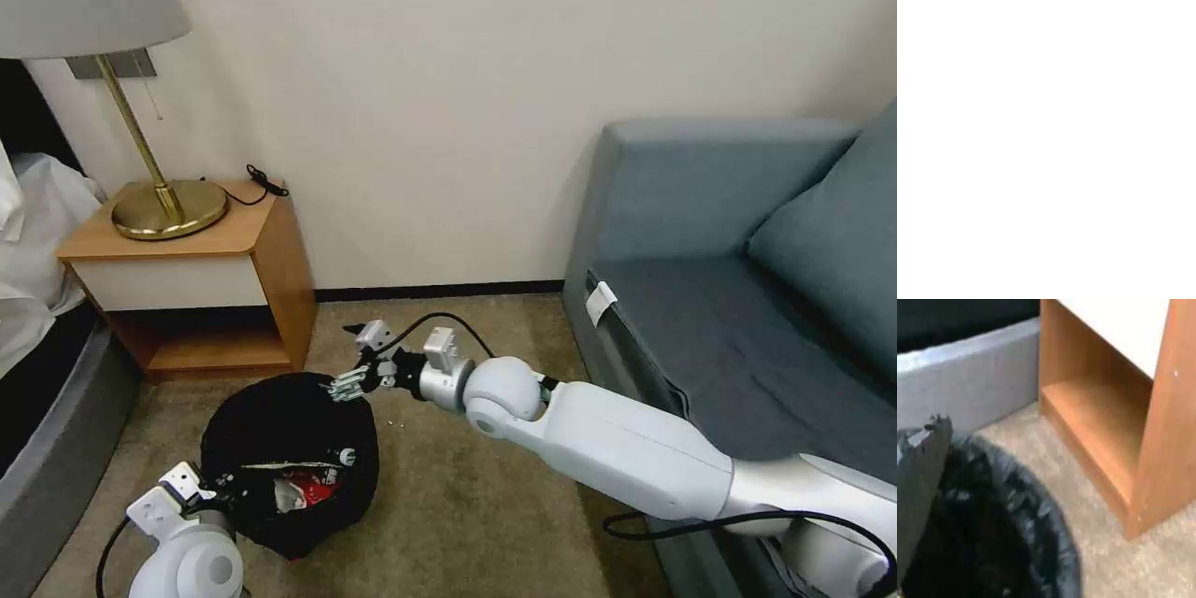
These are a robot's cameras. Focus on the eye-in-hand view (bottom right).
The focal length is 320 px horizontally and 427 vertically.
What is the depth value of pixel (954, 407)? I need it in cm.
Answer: roughly 77.4 centimetres
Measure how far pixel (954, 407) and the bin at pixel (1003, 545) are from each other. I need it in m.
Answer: roughly 0.451 metres
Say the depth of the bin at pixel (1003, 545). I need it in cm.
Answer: roughly 39.0 centimetres
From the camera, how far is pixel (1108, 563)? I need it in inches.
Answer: roughly 24.2 inches
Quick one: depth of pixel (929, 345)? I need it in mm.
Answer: roughly 724 millimetres
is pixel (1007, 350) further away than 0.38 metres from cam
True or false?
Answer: true
